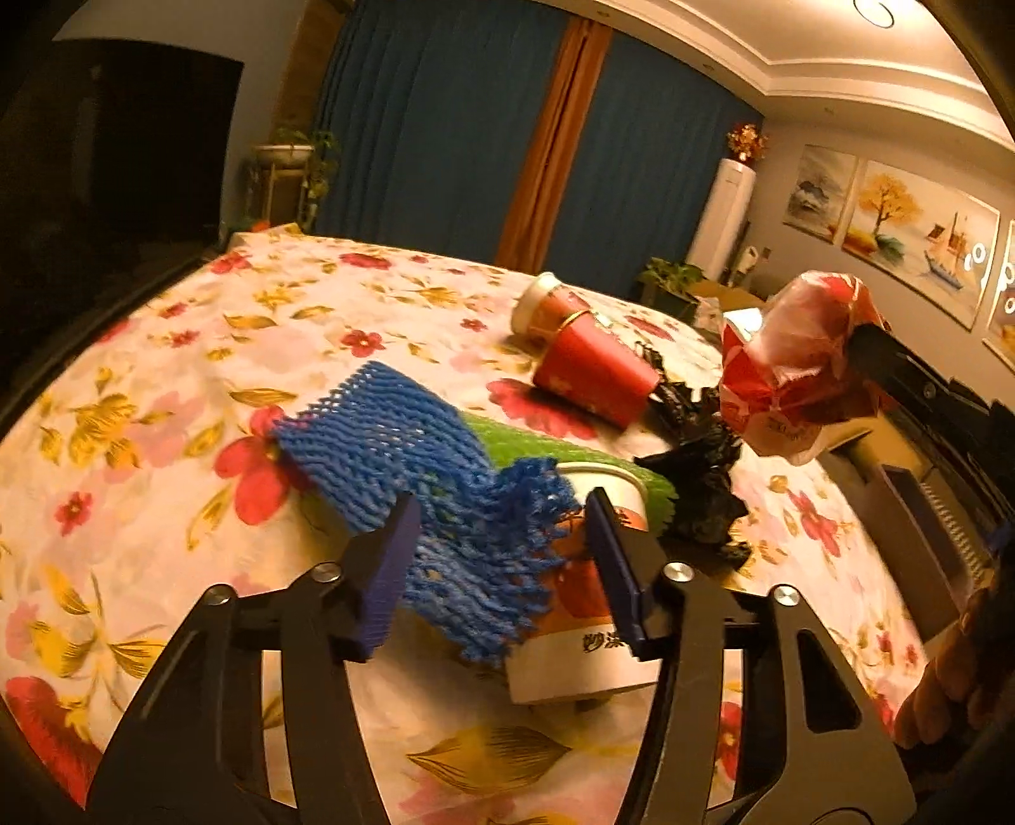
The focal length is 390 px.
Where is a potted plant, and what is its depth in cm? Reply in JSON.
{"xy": [664, 282], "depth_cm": 124.7}
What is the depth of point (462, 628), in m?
0.100
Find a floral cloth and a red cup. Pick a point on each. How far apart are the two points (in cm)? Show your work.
Floral cloth: pixel (195, 382), depth ≈ 20.3 cm
Red cup: pixel (590, 368), depth ≈ 27.5 cm
Difference across the image ≈ 27.4 cm
Depth difference = 27.5 - 20.3 = 7.2 cm
Distance = √(difference across the image² + depth difference²) = √(27.4² + 7.2²) = 28.3 cm
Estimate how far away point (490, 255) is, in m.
2.894
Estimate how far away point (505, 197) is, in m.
2.641
